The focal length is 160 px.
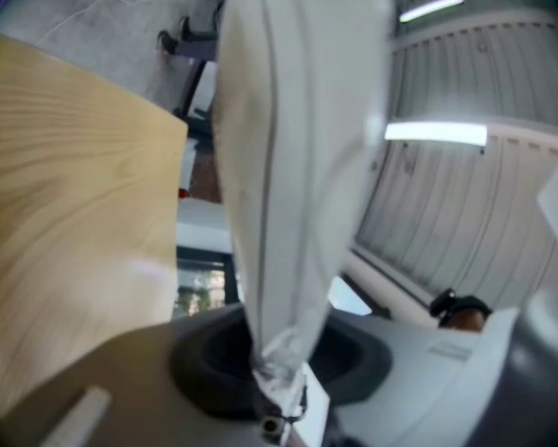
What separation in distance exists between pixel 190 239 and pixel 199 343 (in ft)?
5.055

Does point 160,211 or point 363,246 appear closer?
point 160,211

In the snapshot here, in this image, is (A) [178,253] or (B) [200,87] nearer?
(A) [178,253]

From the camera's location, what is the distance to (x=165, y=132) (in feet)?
0.762

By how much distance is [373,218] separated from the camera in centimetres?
207.1

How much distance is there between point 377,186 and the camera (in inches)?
82.15

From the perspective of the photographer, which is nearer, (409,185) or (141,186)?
(141,186)

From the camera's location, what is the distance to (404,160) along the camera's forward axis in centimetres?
169.9

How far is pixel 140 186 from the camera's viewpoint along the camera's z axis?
0.192 metres

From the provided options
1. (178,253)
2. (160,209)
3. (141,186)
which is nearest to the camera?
(141,186)

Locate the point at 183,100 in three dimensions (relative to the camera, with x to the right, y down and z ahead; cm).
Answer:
(-129.0, -167.0, 161.2)

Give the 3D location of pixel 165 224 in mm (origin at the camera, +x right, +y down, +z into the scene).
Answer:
(-292, 1, 352)

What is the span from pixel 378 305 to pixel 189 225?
7.094ft

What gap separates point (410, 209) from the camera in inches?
62.24

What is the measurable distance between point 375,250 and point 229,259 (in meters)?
1.880

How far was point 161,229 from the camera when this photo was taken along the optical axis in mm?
322

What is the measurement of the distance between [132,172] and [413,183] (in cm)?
236.9

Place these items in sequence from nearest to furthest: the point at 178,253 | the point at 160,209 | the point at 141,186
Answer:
the point at 141,186, the point at 160,209, the point at 178,253

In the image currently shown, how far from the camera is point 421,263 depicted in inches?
53.20

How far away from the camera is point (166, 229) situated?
365 millimetres

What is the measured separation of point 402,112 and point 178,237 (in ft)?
10.918

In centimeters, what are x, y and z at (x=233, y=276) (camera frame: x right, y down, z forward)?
(-41.0, 47.3, 133.5)

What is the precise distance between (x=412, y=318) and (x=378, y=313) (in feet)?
1.184
